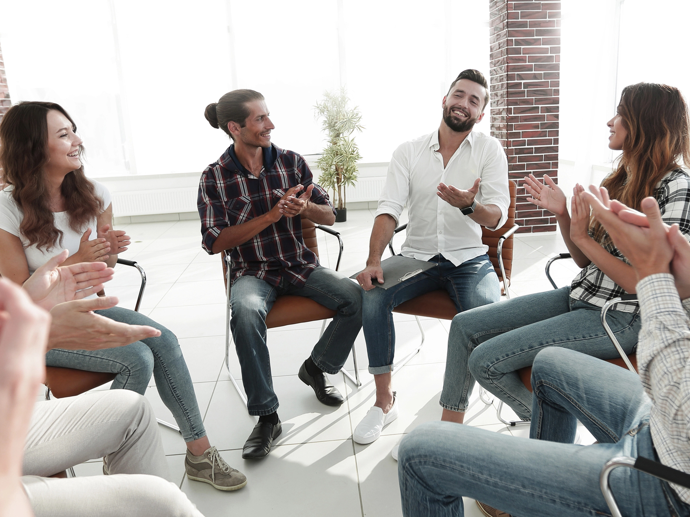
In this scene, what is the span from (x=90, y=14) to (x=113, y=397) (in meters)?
6.93

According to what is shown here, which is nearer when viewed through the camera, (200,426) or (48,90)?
(200,426)

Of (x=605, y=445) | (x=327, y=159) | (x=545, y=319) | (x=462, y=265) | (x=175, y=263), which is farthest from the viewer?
(x=327, y=159)

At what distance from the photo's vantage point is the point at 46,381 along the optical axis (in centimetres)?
164

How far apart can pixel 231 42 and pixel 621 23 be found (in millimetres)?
4576

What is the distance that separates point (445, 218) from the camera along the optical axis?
2450 mm

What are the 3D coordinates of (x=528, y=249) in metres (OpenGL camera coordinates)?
(1.67, 0.09, -4.99)

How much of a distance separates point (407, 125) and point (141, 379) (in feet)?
20.4

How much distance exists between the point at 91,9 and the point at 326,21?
9.95 feet

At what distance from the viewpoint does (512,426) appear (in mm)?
2157

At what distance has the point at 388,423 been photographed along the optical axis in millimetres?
2186

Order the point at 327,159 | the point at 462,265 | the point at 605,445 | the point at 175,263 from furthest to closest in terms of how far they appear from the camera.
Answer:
the point at 327,159 > the point at 175,263 > the point at 462,265 > the point at 605,445

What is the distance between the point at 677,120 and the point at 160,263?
428 centimetres

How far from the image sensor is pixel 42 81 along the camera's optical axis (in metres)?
6.68

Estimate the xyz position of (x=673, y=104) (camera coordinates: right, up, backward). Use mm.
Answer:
(1025, 483, -1743)

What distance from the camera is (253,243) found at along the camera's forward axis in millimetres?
2329

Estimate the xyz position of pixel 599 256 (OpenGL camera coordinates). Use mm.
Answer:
(730, 5, -1588)

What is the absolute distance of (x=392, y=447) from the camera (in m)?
2.02

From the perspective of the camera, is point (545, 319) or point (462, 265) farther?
point (462, 265)

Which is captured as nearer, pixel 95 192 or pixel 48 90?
pixel 95 192

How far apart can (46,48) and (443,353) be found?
21.6 ft

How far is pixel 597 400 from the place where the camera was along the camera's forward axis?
1296mm

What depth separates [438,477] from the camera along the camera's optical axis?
111 cm
